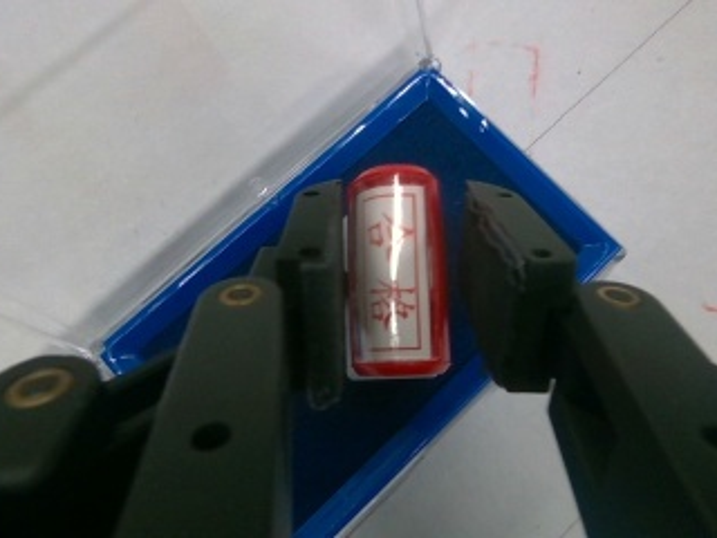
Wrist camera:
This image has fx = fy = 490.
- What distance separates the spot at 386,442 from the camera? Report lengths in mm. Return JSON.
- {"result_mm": 134}
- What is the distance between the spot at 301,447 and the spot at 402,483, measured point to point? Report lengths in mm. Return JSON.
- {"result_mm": 35}
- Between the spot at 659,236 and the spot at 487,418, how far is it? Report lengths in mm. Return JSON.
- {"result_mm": 83}
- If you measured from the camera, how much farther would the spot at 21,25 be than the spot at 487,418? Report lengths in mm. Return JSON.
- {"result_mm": 26}
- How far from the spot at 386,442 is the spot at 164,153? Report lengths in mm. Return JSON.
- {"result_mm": 118}
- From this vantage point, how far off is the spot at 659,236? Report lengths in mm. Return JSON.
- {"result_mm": 158}
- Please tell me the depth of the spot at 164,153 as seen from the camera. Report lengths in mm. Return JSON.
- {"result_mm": 166}
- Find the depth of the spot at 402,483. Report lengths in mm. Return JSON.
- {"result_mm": 146}
